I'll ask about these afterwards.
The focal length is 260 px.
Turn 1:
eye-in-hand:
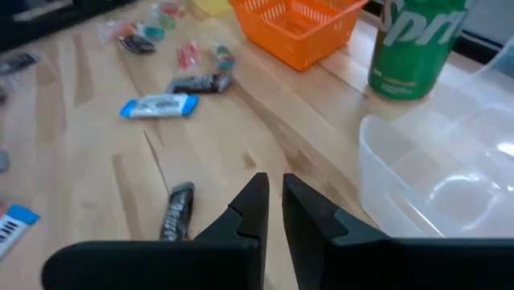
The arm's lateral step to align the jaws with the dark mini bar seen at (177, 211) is 7.7 centimeters left.
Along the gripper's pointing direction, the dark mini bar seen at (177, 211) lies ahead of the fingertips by 9.1 centimeters.
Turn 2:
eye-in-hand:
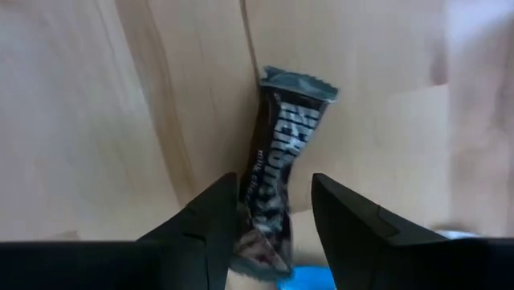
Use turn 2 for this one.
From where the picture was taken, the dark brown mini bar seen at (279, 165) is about 9.8 centimeters away.
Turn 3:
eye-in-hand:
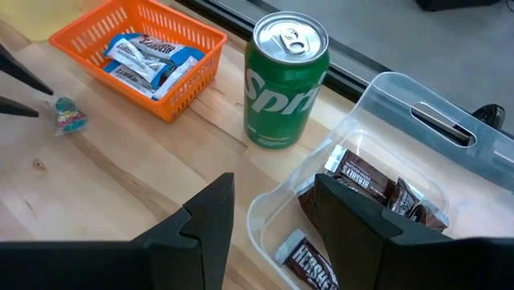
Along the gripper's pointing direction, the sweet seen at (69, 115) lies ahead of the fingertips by 17.3 centimeters.
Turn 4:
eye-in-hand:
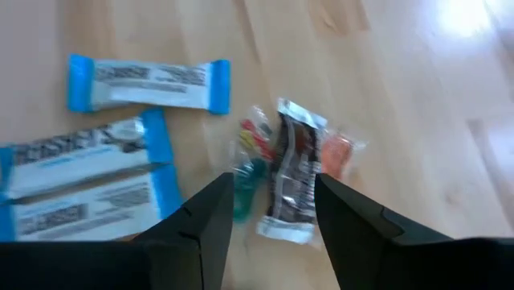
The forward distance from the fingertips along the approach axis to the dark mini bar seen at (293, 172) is 2.8 centimeters.
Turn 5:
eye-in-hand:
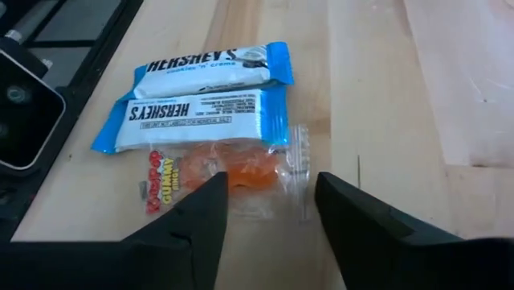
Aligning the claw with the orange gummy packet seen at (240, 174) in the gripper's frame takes 1.7 centimeters left and 0.4 centimeters up.
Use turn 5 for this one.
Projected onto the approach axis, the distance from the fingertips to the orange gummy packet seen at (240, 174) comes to 0.6 centimeters.
